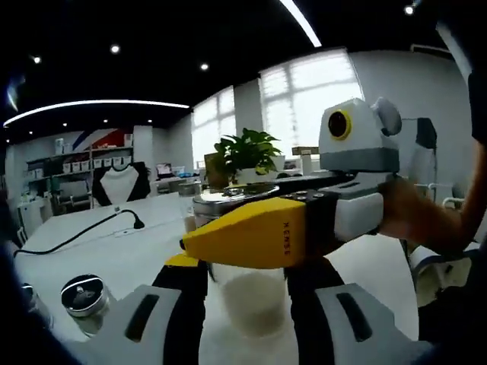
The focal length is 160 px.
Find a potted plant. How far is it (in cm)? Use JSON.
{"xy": [247, 155], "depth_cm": 89.3}
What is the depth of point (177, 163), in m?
4.773
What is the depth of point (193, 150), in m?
4.163
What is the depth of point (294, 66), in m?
2.119
